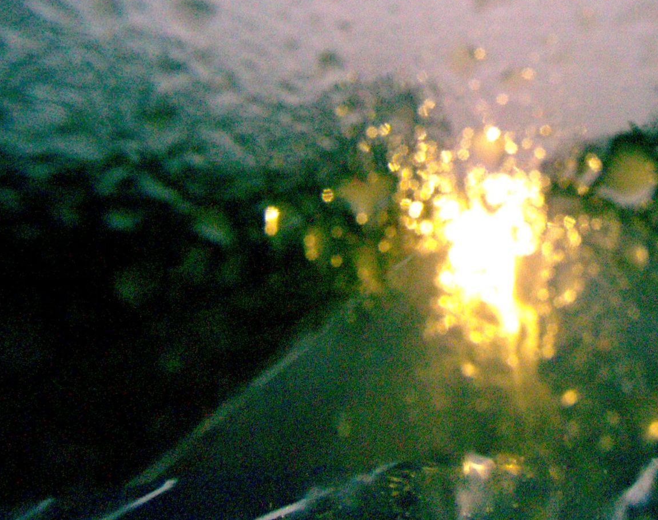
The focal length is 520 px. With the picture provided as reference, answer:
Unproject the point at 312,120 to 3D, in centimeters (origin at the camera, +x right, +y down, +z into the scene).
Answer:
(-144, -1485, 5708)

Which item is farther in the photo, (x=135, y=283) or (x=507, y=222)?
(x=507, y=222)

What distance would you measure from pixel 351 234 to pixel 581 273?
18271 mm

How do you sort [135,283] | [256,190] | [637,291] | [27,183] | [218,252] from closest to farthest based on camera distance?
[637,291]
[135,283]
[218,252]
[27,183]
[256,190]

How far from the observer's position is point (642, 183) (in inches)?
1223

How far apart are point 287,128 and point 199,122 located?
17802mm

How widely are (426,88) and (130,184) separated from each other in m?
37.8

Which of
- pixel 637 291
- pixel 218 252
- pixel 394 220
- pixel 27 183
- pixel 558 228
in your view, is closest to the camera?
pixel 637 291

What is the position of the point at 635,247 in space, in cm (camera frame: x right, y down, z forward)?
(837, -21, 1281)

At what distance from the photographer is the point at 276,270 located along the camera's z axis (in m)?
15.7

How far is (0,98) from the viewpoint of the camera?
3457 centimetres

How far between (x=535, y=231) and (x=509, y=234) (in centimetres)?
227

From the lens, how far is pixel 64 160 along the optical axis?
39559mm

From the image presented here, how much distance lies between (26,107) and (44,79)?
1143cm

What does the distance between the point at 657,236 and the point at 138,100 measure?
42.3 meters

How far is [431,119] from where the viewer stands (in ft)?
210

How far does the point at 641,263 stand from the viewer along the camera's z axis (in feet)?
33.4

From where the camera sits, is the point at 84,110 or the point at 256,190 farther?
the point at 256,190

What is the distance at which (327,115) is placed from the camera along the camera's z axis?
200ft

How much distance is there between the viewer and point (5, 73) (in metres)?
35.6

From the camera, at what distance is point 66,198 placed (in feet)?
131

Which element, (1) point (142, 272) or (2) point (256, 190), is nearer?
(1) point (142, 272)

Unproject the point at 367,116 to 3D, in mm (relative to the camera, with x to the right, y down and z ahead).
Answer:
(4647, -16768, 61436)
